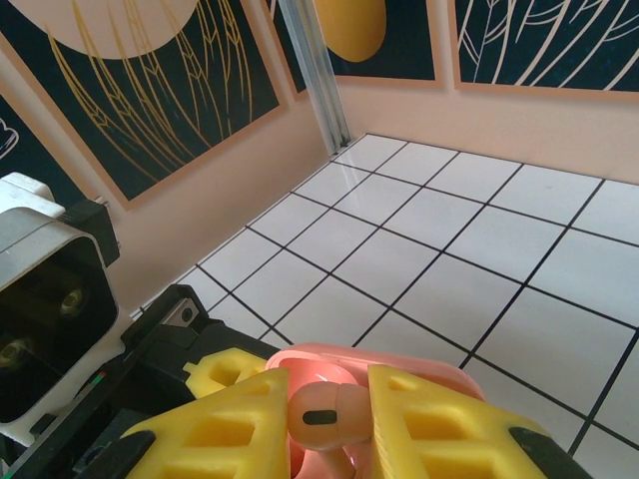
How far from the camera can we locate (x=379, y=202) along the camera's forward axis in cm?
58.7

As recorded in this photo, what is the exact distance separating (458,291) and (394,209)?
0.580ft

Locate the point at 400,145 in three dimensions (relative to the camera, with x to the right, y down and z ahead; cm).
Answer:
(14.2, -17.2, 68.8)

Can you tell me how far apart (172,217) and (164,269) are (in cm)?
9.0

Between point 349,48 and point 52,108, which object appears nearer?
point 52,108

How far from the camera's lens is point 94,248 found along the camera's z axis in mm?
107

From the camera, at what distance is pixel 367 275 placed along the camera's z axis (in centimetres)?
48.4

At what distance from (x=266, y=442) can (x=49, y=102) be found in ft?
1.91

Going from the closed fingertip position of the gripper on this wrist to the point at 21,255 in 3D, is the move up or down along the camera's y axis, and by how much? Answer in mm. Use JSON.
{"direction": "up", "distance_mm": 32}

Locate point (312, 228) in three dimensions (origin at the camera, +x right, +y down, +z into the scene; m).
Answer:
(-0.011, -0.023, 0.590)

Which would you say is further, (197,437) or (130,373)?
(130,373)

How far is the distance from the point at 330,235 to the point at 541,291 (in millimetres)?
275

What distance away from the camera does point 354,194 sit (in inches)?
24.42

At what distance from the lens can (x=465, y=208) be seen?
0.52 metres

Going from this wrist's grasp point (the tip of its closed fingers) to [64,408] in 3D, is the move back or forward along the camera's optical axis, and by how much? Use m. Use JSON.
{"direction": "forward", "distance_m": 0.038}

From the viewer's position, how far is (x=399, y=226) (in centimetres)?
53.4

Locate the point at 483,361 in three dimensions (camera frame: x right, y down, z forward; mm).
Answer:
(151, 109, 360)

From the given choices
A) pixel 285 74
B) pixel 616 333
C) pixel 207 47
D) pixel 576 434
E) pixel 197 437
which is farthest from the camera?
pixel 285 74

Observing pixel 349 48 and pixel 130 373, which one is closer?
pixel 130 373

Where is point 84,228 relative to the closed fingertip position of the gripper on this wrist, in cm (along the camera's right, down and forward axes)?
(-7.1, -3.9, 2.2)

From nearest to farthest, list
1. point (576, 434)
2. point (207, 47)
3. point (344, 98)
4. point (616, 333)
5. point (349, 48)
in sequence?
point (576, 434), point (616, 333), point (207, 47), point (349, 48), point (344, 98)

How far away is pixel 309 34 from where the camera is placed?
2.212 ft

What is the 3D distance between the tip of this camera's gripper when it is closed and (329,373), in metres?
0.01

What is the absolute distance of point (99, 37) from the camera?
505 mm

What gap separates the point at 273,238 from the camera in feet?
1.97

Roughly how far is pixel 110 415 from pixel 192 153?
558 millimetres

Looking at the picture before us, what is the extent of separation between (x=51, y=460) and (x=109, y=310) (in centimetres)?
4.5
